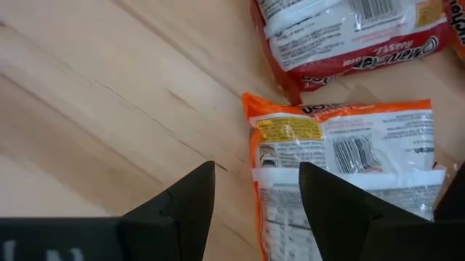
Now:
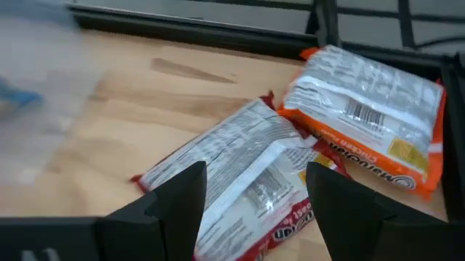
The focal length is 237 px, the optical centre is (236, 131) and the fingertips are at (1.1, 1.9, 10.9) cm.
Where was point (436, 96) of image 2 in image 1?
out of view
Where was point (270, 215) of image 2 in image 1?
[365, 35]
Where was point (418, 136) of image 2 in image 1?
out of view
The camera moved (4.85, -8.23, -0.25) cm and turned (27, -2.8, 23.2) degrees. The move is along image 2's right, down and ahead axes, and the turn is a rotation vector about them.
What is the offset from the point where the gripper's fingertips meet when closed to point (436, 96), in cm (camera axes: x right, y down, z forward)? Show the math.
In image 1: out of view, so can't triangulate
Estimated depth ≈ 19.7 cm
Right of the camera ≈ 16.9 cm
Down from the camera ≈ -3.0 cm
From the fingertips = (right, down, depth) - fingertips = (16.9, -3.0, 19.7) - (1.1, 1.9, 10.9) = (15.8, -4.9, 8.8) cm
Between the fingers? no
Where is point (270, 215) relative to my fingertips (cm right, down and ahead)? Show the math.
In image 1: (365, 35)
Lens distortion: small
With the camera's turn undone = (365, 35) rotated by (-27, 2.8, -23.2) degrees = (342, 107)
Shift in y = 107 - 215 = -108 px
Pixels from centre = 107 - 131 = -24 px
Depth = (focal length · move down - pixels from centre · move ahead) / shift = (237 · (-8.23) - (-24) · (-0.25)) / (-108) = (-1950.51 - 6) / (-108) = -1956.51 / (-108) = 18.1 cm
Right of the camera = (x - centre x) · depth / focal length = (270 - 236) · 18.1 / 237 = 2.6 cm
Down from the camera = (y - centre y) · depth / focal length = (215 - 131) · 18.1 / 237 = 6.4 cm
From the fingertips = (right, down, depth) - fingertips = (2.6, 6.4, 18.1) - (1.1, 1.9, 10.9) = (1.5, 4.5, 7.2) cm
Between the fingers? no
